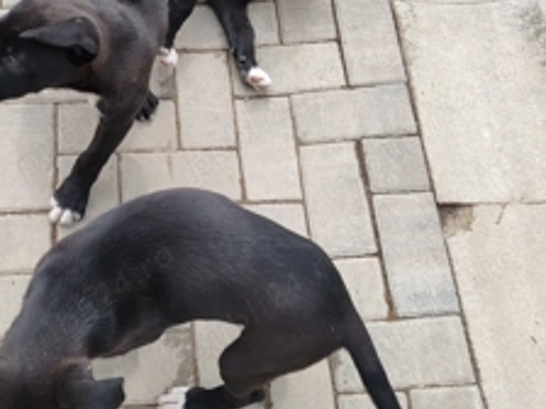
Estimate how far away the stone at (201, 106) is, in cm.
135.4
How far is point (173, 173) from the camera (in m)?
1.255
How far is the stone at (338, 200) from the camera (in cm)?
127.5
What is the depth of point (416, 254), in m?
1.180
